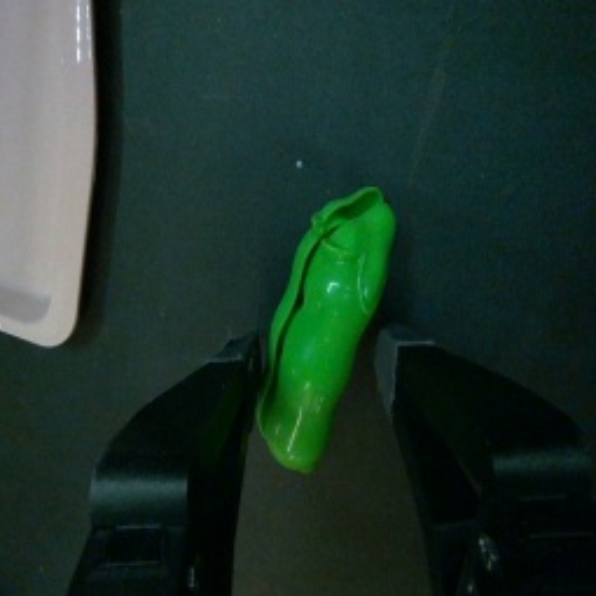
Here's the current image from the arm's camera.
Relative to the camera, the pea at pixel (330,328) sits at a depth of 11.6 centimetres.
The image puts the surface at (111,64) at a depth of 14.5 centimetres.
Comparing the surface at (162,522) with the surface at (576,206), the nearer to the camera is the surface at (162,522).
